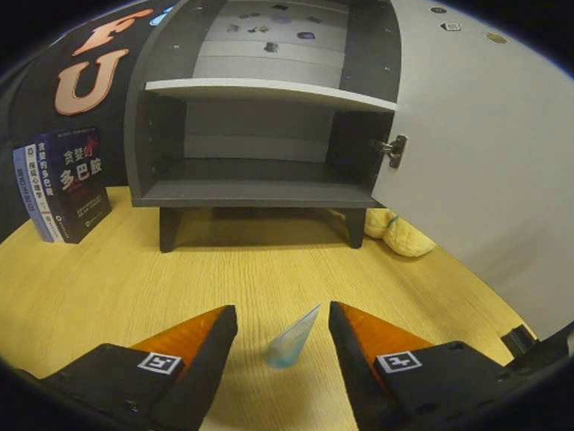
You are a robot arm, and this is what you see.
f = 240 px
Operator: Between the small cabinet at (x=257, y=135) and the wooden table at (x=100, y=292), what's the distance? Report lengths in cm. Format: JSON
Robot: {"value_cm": 60.4}
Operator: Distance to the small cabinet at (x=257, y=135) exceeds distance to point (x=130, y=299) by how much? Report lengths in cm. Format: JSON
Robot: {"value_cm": 40.5}
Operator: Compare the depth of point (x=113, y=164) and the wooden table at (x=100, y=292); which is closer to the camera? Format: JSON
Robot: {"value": "wooden table at (x=100, y=292)"}
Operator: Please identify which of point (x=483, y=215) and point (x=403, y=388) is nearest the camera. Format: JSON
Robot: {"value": "point (x=403, y=388)"}
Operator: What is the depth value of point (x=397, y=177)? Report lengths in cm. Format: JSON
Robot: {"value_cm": 39.5}
